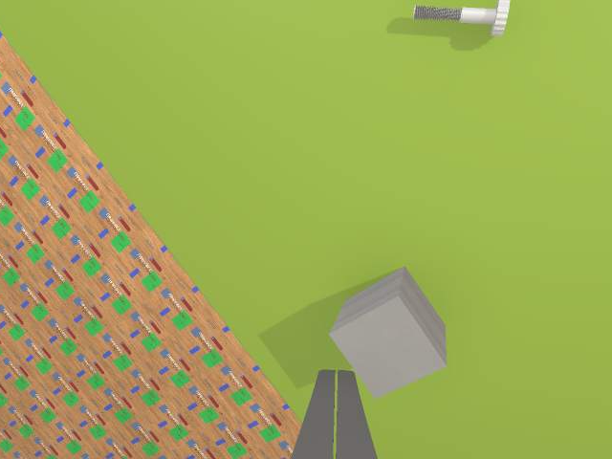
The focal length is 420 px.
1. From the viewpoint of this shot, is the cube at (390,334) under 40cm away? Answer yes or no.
Yes
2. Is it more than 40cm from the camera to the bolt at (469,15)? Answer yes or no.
No
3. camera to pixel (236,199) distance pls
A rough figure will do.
Somewhere near 24cm.
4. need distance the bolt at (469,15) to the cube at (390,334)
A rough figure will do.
approx 14cm
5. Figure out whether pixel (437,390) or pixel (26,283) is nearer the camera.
I'd say pixel (437,390).
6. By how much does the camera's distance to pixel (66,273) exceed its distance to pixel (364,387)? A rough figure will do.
Estimated 131cm.
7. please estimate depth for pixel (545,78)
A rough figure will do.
18cm from the camera.
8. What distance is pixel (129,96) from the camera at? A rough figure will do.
I'd say 24cm.
